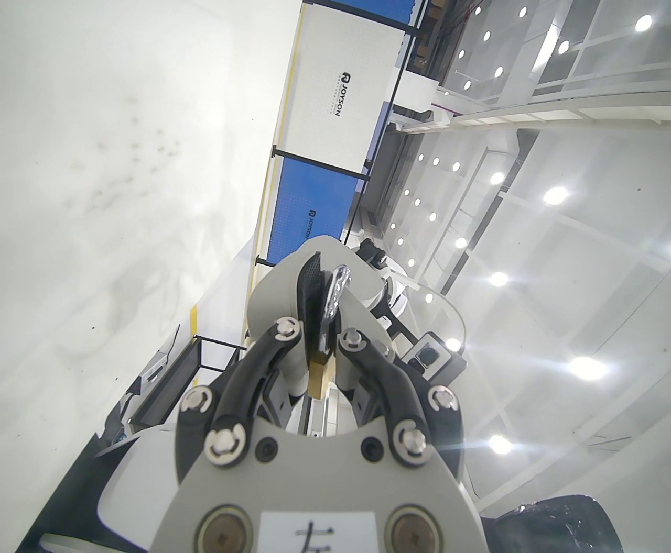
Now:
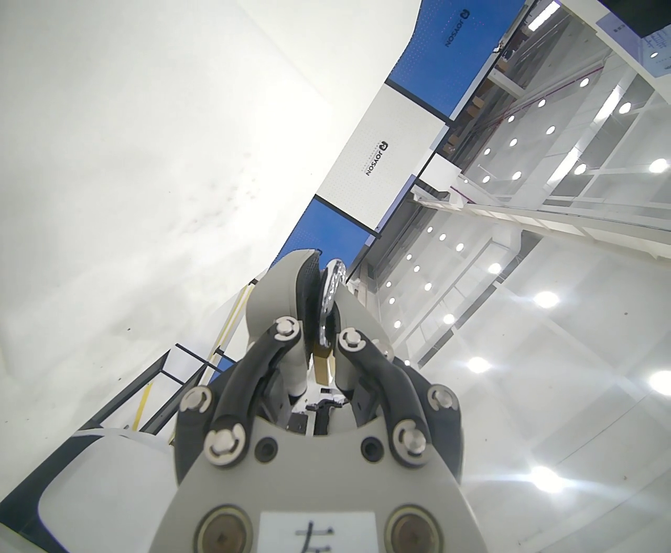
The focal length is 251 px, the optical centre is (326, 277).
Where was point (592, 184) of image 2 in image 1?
[579, 60]
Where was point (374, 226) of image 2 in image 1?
[360, 169]
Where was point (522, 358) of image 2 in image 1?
[542, 261]
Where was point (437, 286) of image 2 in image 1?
[442, 213]
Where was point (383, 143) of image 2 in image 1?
[345, 75]
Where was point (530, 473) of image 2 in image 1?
[570, 366]
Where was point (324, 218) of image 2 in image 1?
[306, 175]
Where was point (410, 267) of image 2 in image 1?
[410, 203]
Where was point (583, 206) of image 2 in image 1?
[574, 86]
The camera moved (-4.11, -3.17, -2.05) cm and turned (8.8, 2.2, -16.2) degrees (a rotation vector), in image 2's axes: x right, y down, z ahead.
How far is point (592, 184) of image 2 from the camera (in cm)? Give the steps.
Match in image 1: (579, 60)
Lens distortion: too large to triangulate
Depth by eye: about 577.9 cm
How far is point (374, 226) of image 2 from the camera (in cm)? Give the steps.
Match in image 1: (360, 169)
Lens distortion: small
Without the rotation = (360, 169) rotated by (-8.8, -2.2, 16.2) degrees = (371, 224)
Shift in x = 371 - 374 = -3 px, too small to triangulate
Depth by eye: about 331.9 cm
